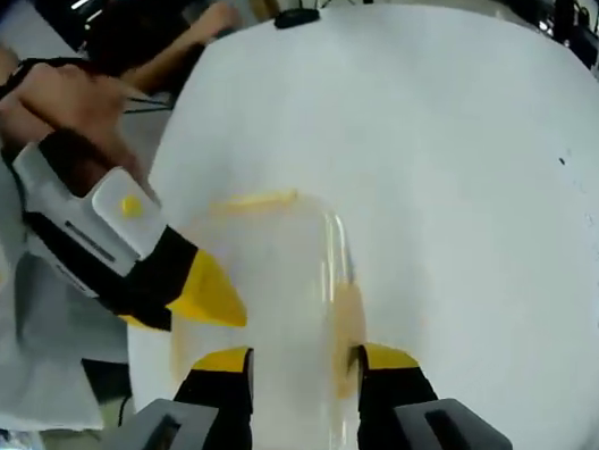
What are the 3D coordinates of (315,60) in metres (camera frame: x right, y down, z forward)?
(0.024, -0.254, 0.308)

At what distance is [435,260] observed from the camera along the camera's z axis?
0.176 meters

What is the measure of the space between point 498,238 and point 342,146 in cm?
18.1

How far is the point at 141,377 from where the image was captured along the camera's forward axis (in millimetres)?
206

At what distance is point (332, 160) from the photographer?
0.233 m

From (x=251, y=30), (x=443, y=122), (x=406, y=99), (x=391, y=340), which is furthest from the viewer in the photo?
(x=251, y=30)

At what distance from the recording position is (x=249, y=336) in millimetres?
195

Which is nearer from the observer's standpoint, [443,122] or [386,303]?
[386,303]

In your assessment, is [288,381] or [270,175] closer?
[288,381]

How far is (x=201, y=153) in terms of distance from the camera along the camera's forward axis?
29.3 cm

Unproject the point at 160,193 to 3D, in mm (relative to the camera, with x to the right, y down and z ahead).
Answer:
(-192, -44, 291)

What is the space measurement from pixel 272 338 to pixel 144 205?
0.163m

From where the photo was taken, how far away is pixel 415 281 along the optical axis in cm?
17.5

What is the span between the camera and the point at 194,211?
0.853 ft

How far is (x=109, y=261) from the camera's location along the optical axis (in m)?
0.066

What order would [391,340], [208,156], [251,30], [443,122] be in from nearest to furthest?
1. [391,340]
2. [443,122]
3. [208,156]
4. [251,30]

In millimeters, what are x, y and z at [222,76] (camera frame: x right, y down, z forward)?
(-140, -271, 362)

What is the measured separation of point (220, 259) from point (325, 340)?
0.126 metres

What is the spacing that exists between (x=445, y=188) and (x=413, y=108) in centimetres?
10.8

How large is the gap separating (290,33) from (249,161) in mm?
336

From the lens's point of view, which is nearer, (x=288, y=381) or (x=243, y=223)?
(x=288, y=381)

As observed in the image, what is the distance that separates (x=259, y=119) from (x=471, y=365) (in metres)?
0.349

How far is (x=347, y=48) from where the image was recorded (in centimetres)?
30.5
